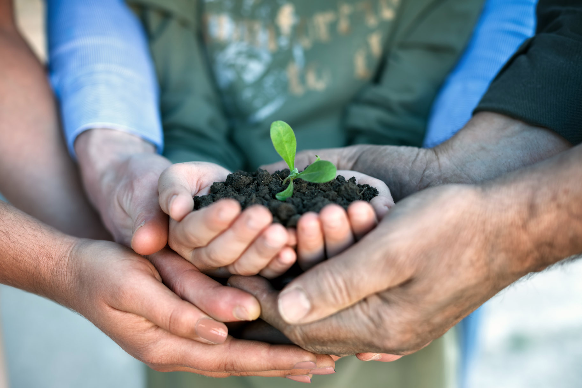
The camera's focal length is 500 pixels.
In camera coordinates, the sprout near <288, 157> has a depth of 303 millimeters.
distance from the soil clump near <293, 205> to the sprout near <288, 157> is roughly 41 millimeters
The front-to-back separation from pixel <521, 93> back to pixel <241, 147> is 123 millimeters.
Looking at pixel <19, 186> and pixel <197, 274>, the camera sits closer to pixel <197, 274>.
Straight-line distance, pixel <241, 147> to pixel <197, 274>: 184 millimeters.
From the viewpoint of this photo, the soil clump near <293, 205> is 274 millimeters away.
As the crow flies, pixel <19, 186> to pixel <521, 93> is 363 millimeters.
